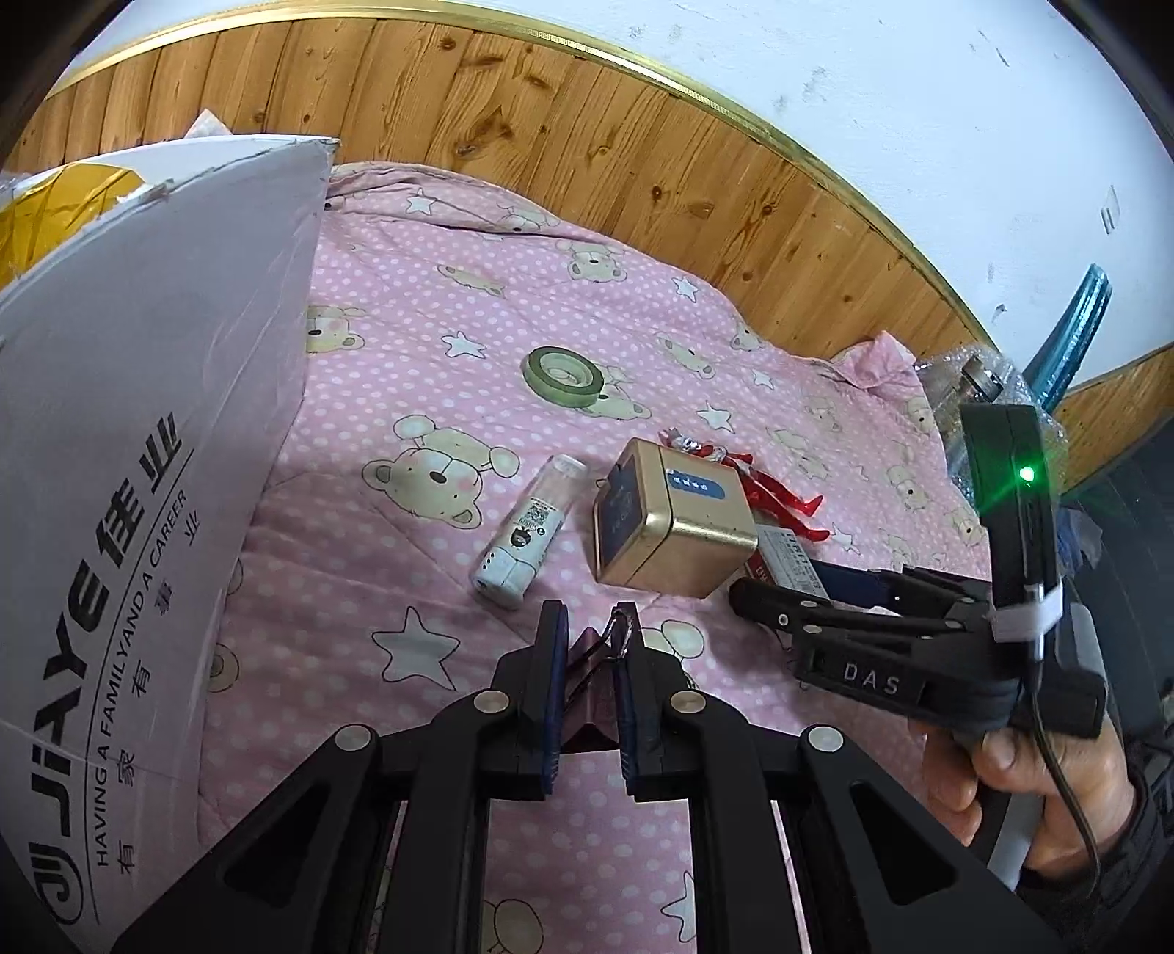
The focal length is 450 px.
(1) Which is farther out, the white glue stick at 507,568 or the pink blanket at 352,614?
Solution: the white glue stick
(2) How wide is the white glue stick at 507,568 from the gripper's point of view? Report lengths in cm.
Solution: 1.9 cm
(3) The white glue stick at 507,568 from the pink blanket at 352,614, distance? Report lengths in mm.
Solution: 58 mm
